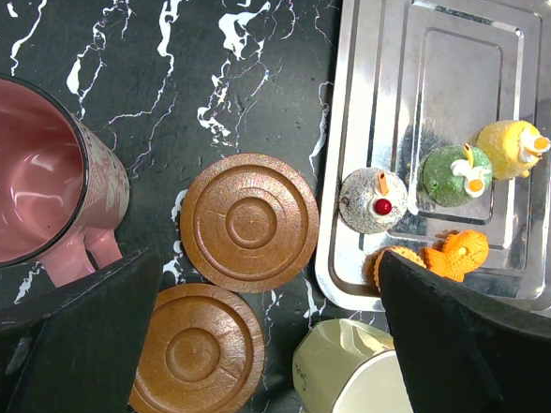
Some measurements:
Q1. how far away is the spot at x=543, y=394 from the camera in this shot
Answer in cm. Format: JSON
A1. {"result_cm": 6.1}

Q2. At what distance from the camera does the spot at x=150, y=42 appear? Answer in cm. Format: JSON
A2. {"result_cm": 28.9}

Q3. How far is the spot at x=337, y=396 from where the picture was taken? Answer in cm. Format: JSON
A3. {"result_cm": 18.9}

